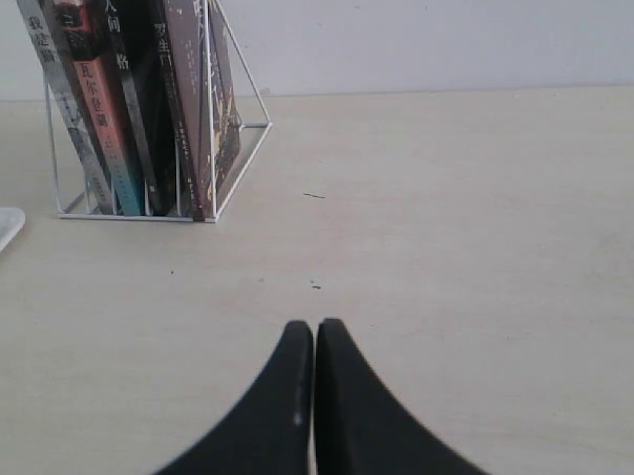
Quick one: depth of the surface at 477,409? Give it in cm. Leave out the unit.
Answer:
29.8
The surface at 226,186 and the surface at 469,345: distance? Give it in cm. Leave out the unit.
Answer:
28.7
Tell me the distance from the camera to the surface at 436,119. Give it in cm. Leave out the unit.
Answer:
58.7
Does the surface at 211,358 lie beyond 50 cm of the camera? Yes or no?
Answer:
No.
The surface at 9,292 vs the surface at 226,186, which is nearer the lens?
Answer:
surface at 9,292
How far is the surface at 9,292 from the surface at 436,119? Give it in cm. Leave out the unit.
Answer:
45.4
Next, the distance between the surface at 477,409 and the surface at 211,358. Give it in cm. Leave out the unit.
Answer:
16.8
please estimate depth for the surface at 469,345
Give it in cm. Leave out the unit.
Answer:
33.3
